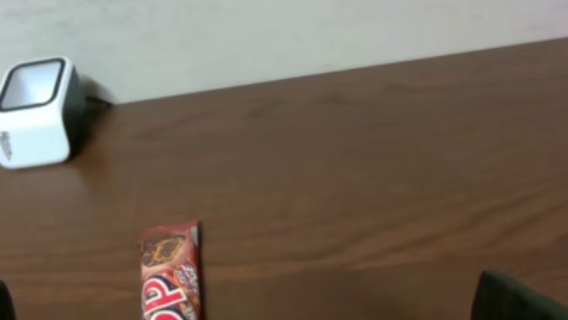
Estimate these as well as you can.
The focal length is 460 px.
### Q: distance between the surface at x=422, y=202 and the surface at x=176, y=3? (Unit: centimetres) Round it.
~37 centimetres

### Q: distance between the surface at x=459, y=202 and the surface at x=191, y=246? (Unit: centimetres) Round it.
~21 centimetres

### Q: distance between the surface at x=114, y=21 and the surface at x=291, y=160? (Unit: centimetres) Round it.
~29 centimetres

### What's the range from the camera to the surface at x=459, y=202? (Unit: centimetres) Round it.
~36 centimetres

